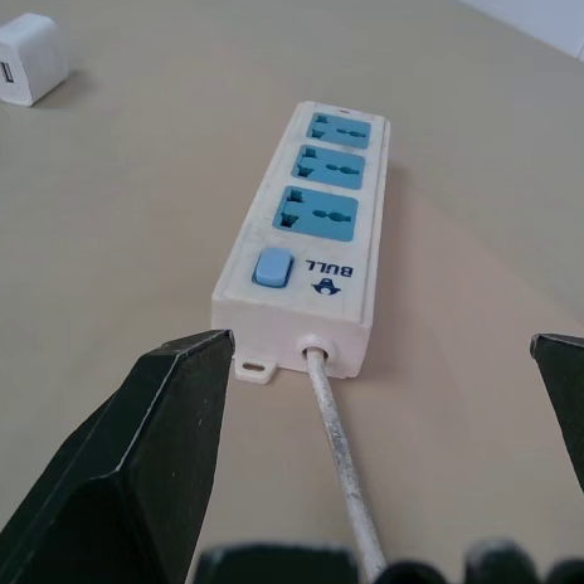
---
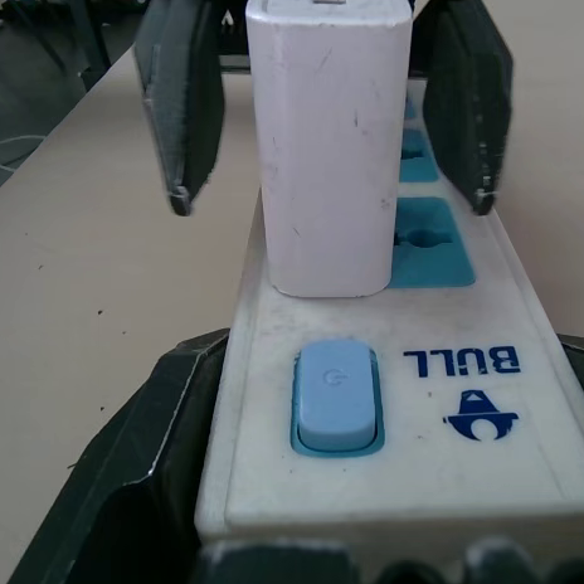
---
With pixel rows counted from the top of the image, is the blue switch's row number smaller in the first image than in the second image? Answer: yes
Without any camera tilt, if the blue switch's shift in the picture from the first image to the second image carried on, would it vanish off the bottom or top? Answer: bottom
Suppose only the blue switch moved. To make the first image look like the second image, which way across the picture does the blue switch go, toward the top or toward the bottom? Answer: toward the bottom
